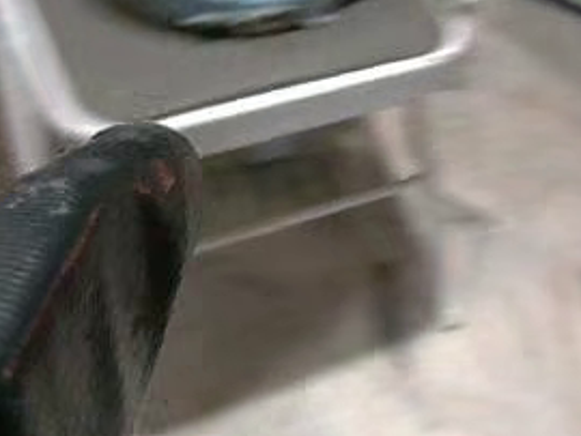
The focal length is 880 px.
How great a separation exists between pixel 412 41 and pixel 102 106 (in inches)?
11.45

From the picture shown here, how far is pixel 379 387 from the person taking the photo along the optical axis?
1.043m

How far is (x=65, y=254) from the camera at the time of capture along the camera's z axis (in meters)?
0.070

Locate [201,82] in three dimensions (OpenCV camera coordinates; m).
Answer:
(-0.078, -0.120, 0.781)

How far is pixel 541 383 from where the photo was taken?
104.3 cm

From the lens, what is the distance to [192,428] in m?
1.010

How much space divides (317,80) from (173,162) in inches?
27.57

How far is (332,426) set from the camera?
1008mm

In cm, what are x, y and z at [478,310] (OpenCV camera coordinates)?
(24.1, 11.9, 112.2)

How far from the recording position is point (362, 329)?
1.101 m

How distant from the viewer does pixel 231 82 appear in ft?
2.559

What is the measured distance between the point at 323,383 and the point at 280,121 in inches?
15.64

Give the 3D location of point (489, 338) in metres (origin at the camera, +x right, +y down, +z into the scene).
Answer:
(0.248, 0.151, 1.092)

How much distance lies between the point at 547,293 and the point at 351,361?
0.284 metres

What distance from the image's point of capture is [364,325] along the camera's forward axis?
3.632 ft

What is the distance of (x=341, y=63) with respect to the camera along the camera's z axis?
2.629 feet

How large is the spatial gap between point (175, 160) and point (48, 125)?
684 millimetres
